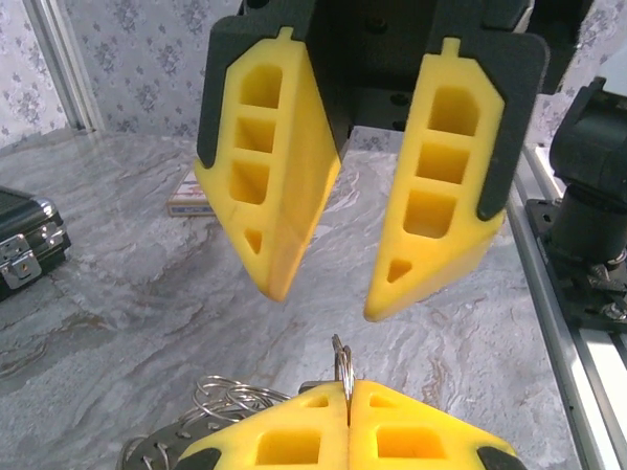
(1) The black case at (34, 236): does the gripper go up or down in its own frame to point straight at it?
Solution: Down.
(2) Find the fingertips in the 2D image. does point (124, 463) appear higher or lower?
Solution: Lower.
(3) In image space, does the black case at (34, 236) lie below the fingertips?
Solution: No.
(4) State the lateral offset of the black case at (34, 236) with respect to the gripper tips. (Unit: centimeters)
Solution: Left by 25.8 centimeters.
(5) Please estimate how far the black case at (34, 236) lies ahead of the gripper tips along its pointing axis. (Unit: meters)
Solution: Roughly 0.238 meters.
